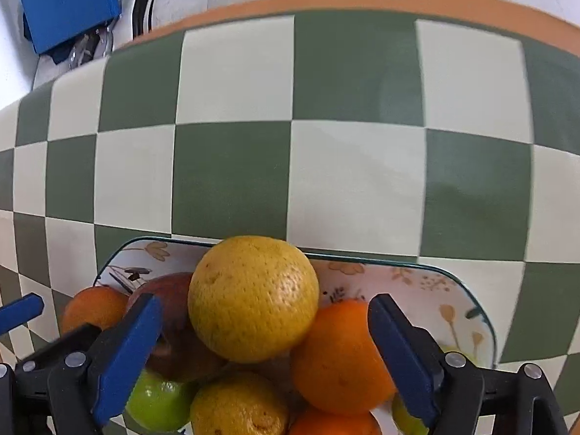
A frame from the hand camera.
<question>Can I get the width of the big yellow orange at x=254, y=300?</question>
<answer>~6 centimeters</answer>
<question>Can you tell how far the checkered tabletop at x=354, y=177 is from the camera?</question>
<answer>~17 centimeters</answer>
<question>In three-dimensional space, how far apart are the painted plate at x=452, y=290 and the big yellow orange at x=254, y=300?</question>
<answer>~11 centimeters</answer>
